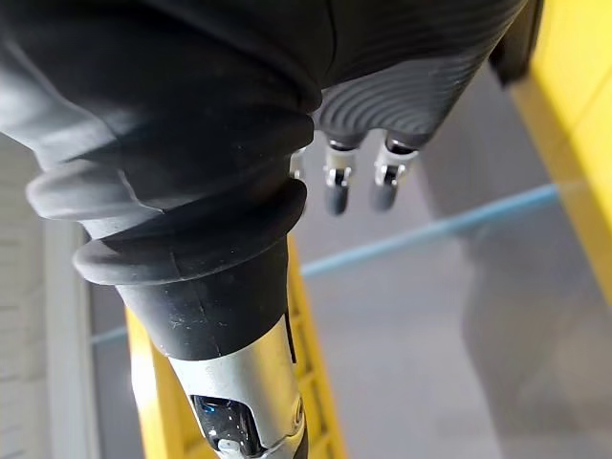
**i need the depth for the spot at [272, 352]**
Approximately 9.6 centimetres.

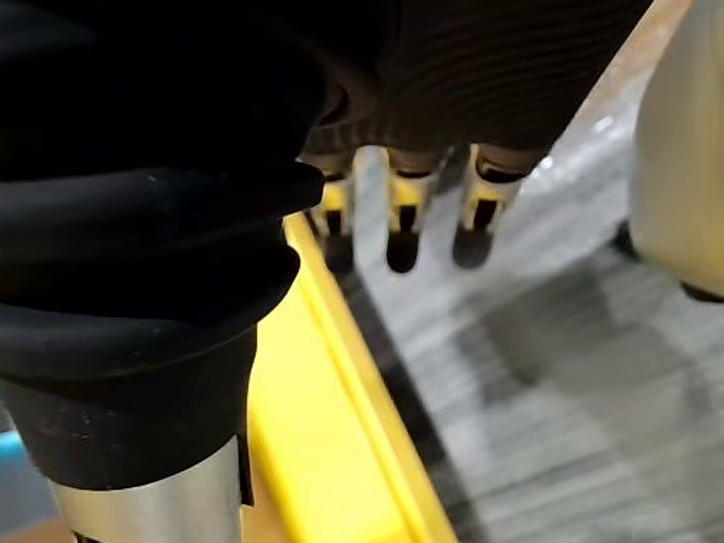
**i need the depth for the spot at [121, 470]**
Approximately 6.6 centimetres.

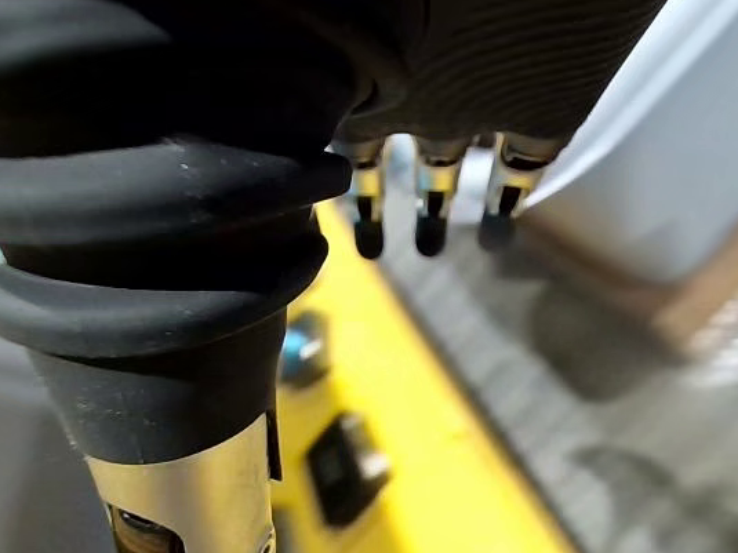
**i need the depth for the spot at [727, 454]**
Approximately 43.7 centimetres.

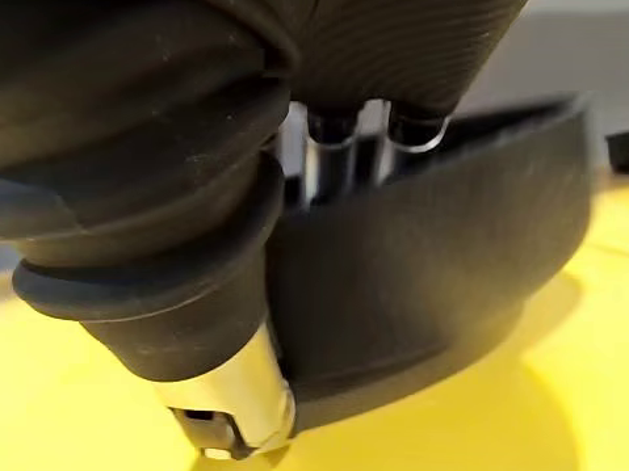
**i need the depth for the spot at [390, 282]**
Approximately 12.4 centimetres.

